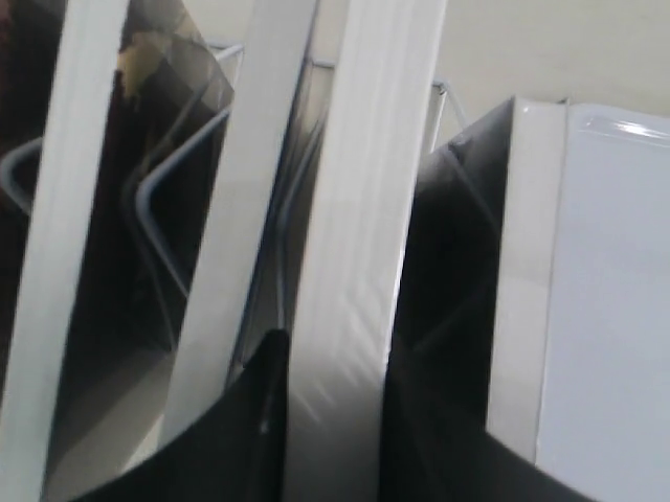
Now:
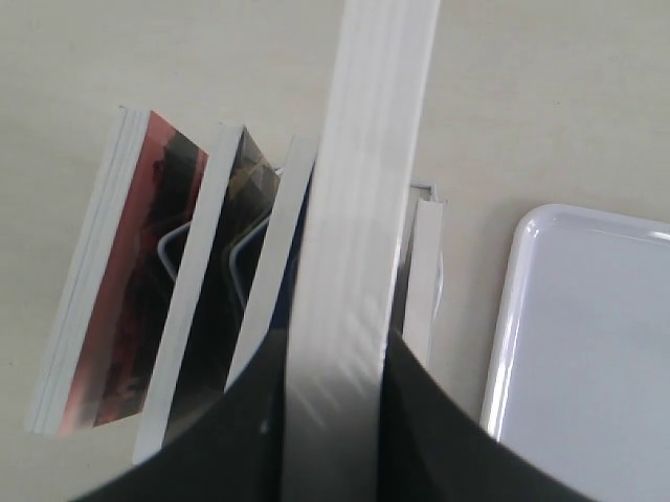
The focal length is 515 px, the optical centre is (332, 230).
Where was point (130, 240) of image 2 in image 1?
out of view
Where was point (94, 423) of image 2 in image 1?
out of view
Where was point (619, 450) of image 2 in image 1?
[646, 405]
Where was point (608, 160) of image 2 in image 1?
[659, 45]
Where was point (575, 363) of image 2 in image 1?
[601, 306]
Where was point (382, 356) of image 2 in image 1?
moved
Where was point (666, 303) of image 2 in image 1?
out of view
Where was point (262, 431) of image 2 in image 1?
on the gripper
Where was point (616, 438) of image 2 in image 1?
[643, 393]
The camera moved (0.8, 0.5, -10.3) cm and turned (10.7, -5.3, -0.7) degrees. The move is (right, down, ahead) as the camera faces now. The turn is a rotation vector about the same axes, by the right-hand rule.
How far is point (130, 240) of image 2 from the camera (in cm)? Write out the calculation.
Same point in image 1: out of view, so can't triangulate
Depth by eye: about 24.7 cm
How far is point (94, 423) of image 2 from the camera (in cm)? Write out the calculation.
Same point in image 1: out of view, so can't triangulate
Depth by eye: about 23.4 cm
